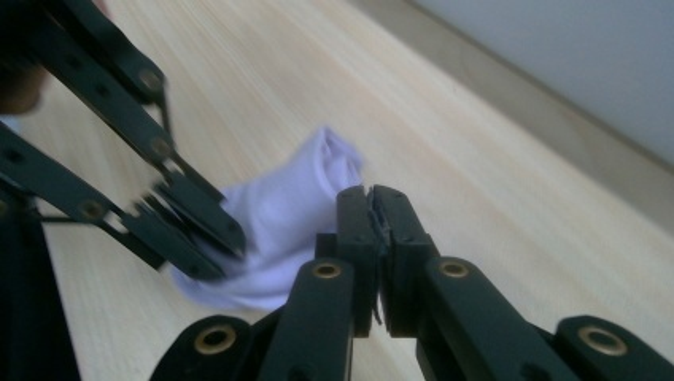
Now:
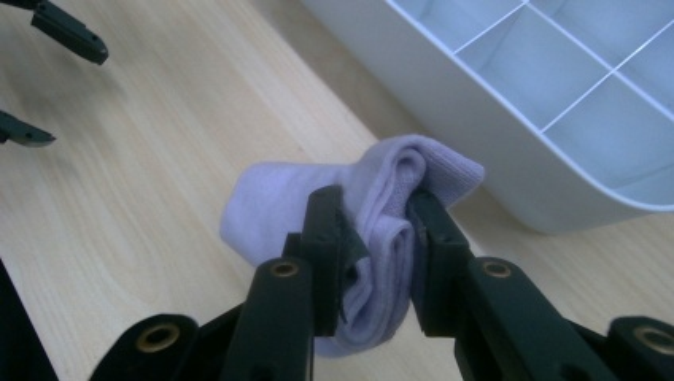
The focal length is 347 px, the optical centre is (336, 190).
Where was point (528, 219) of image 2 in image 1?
out of view
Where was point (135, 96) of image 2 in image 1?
[217, 76]
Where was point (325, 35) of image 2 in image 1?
[419, 16]
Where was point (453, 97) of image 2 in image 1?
[626, 16]
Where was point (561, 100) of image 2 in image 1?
out of view
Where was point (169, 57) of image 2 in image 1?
[253, 43]
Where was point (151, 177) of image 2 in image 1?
[228, 152]
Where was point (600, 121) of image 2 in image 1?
out of view
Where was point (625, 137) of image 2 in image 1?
out of view
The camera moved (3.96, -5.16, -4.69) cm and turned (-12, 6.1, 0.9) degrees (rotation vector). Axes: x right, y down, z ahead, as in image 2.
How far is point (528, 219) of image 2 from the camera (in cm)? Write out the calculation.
In image 1: out of view, so can't triangulate
Depth: about 20.1 cm
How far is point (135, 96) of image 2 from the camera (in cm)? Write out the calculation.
In image 1: (217, 76)
Lens distortion: small
Without the rotation = (217, 76) rotated by (12, -6.1, -0.9) degrees = (156, -17)
Parallax in y = -17 - 96 = -113 px
Pixels from centre = -17 - 190 = -207 px
Depth = (focal length * move down - pixels from centre * move ahead) / parallax = (347 * (-5.16) - (-207) * (-4.69)) / (-113) = (-1790.52 - 970.83) / (-113) = -2761.35 / (-113) = 24.4 cm
